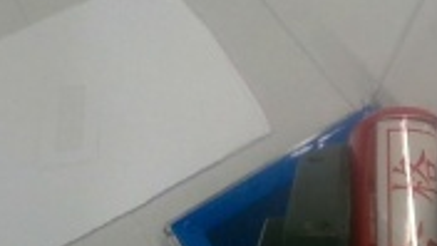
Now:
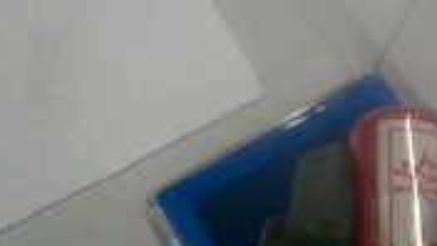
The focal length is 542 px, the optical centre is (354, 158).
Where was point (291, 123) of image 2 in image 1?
[297, 152]
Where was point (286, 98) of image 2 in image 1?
[292, 132]
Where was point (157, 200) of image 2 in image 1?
[173, 230]
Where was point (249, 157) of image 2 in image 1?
[257, 186]
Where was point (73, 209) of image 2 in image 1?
[96, 243]
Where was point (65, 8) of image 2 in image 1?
[89, 62]
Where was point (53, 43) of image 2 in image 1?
[78, 93]
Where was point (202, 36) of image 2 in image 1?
[213, 80]
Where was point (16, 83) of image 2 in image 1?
[45, 130]
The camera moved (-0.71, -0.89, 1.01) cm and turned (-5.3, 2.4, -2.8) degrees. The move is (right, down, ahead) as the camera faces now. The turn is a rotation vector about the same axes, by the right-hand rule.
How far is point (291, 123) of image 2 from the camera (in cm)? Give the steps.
In image 1: (297, 152)
Lens distortion: small
Without the rotation = (297, 152) rotated by (5.3, -2.4, 2.8) degrees = (275, 98)
Disparity in y = 98 - 123 = -25 px
Pixels from centre = 98 - 158 = -60 px
Depth = (focal length × move down - pixels from centre × move ahead) / disparity = (542 × (-0.89) - (-60) × 1.01) / (-25) = (-482.38 - (-60.6)) / (-25) = -421.78 / (-25) = 16.9 cm
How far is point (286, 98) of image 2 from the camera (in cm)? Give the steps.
In image 1: (292, 132)
Lens distortion: small
Without the rotation = (292, 132) rotated by (5.3, -2.4, 2.8) degrees = (271, 77)
Disparity in y = 77 - 98 = -21 px
Pixels from centre = 77 - 158 = -81 px
Depth = (focal length × move down - pixels from centre × move ahead) / disparity = (542 × (-0.89) - (-81) × 1.01) / (-21) = (-482.38 - (-81.81)) / (-21) = -400.57 / (-21) = 19.1 cm
